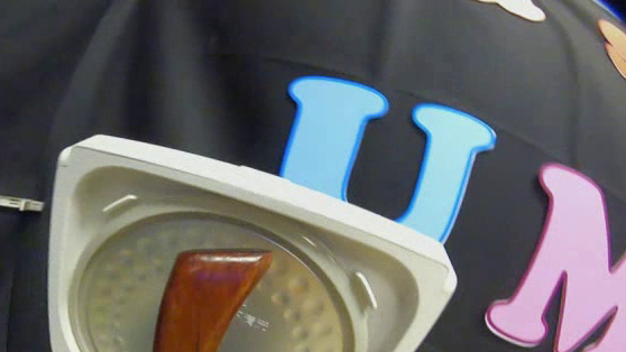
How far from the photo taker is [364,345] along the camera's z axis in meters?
0.182

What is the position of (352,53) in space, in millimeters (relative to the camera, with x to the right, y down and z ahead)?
(92, -261, 639)

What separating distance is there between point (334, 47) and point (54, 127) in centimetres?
61.2

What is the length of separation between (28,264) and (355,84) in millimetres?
780

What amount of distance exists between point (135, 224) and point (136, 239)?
0.011 metres

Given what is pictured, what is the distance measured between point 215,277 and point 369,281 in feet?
0.370

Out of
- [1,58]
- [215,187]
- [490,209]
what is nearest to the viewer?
[215,187]

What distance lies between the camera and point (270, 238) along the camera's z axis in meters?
0.181

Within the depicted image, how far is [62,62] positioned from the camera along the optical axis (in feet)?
2.240

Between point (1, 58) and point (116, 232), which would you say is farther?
point (1, 58)

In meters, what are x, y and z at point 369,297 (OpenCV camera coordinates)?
(0.033, 0.070, 0.181)

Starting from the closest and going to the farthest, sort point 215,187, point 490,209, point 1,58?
point 215,187 < point 490,209 < point 1,58

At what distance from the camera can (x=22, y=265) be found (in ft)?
1.870

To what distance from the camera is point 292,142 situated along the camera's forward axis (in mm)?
617

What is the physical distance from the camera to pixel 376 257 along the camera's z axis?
0.583 ft

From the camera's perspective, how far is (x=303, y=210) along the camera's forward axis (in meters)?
0.170

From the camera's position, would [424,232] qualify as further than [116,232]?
Yes

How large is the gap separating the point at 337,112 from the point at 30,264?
2.337 ft

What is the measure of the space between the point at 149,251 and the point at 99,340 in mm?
109

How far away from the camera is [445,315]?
0.505 m

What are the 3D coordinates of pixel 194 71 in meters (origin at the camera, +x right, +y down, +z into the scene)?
(-0.210, -0.245, 0.665)

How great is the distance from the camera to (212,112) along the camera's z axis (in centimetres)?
64.4

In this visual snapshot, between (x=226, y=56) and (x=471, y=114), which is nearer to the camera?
(x=471, y=114)
